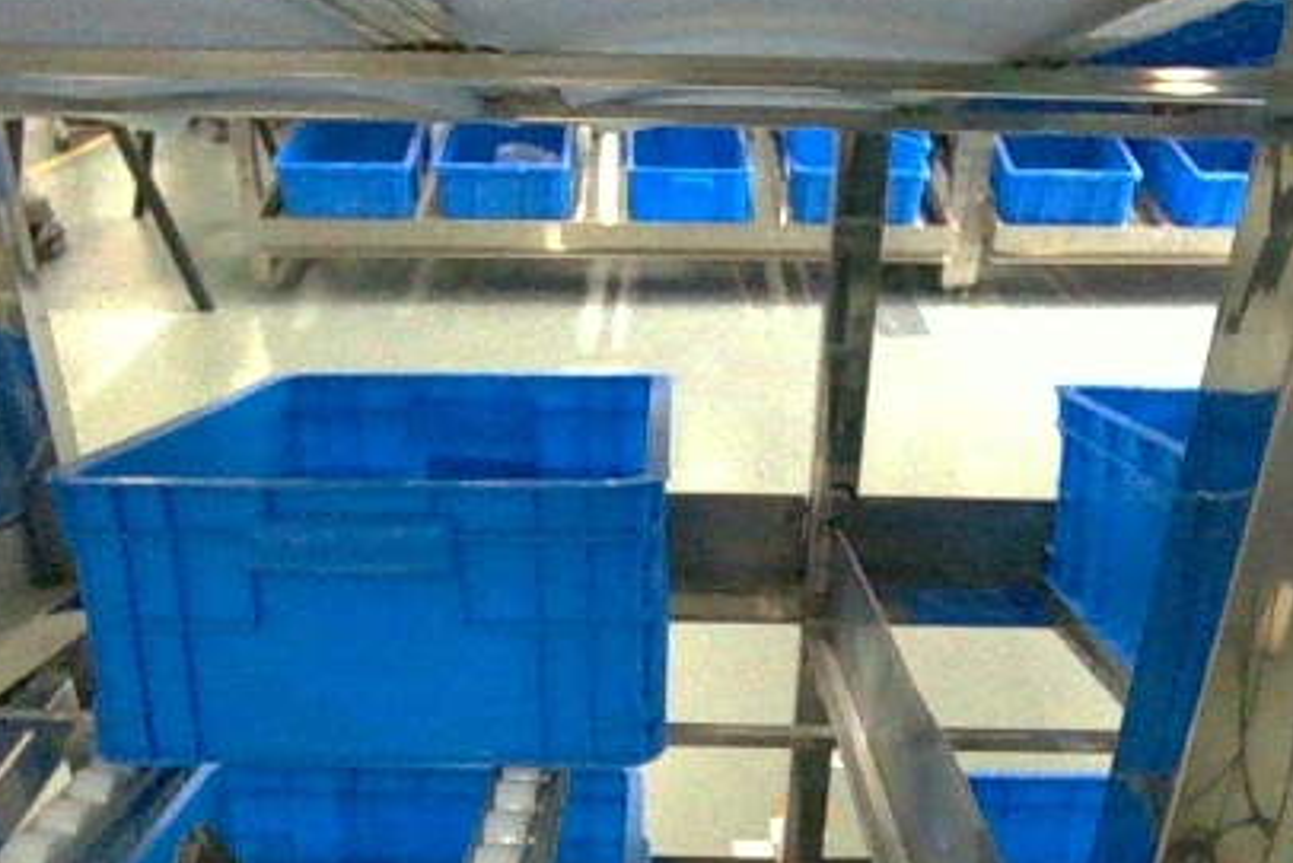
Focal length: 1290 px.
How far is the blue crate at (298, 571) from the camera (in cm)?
67.6
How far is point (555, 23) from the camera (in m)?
0.389
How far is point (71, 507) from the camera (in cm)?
65.7
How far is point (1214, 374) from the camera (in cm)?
26.6
